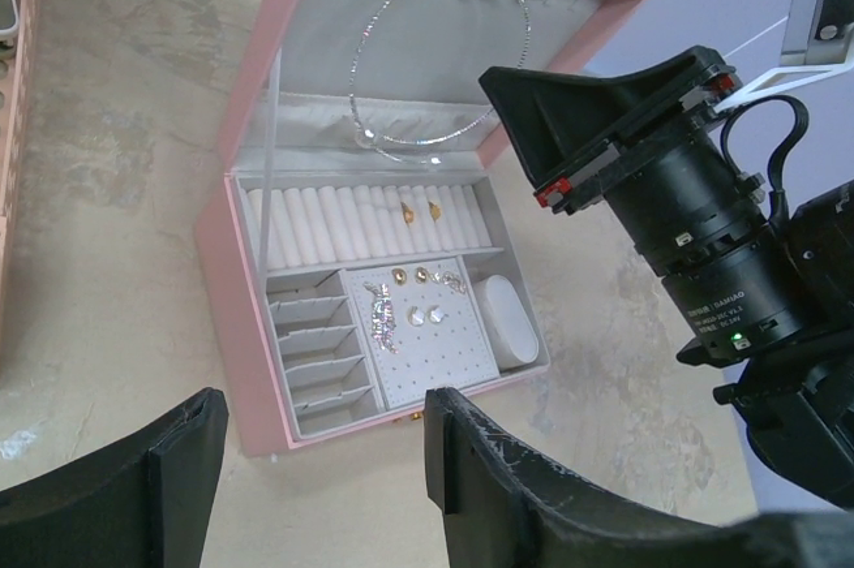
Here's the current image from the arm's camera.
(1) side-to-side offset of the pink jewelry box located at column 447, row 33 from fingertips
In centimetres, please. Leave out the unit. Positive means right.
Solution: 5.9
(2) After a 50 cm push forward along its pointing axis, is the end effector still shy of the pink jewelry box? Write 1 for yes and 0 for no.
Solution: 0
